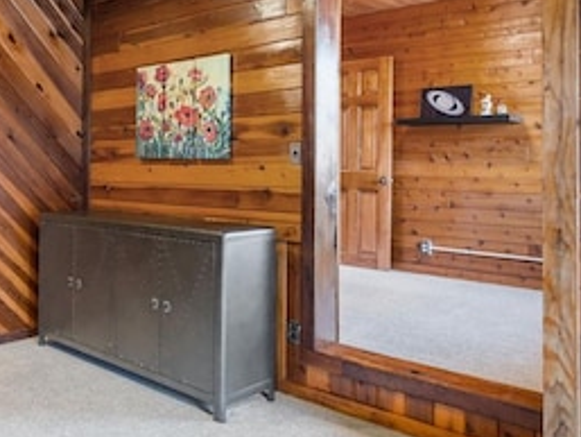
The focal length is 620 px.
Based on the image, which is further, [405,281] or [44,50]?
[405,281]

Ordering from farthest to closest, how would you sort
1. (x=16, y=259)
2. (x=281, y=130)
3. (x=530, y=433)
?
1. (x=16, y=259)
2. (x=281, y=130)
3. (x=530, y=433)

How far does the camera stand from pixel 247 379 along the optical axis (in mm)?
3327

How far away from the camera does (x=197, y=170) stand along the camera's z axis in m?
3.87

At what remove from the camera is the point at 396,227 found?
6.86 meters

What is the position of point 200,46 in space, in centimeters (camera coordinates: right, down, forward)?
(-58, -109, 376)

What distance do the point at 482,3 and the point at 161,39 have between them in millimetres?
3542

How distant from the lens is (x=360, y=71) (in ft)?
22.3

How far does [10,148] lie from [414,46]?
4318 mm

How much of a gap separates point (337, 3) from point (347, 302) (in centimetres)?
271

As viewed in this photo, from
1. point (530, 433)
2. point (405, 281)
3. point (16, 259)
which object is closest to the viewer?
point (530, 433)

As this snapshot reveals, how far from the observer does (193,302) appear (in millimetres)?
3224

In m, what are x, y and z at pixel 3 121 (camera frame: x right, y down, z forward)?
(-1.99, -0.67, 3.94)

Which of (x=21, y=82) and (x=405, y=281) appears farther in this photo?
(x=405, y=281)

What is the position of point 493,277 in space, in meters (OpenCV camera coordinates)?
(1.81, 0.50, 6.33)

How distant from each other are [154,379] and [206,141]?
55.8 inches

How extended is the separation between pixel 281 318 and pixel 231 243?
23.5 inches

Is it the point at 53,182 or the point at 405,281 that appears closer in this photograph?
the point at 53,182

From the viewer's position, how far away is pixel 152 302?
11.1 feet

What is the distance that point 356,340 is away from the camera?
4225mm

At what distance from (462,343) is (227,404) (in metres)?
1.79

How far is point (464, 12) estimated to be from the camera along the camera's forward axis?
6246 mm

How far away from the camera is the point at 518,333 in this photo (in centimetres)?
460
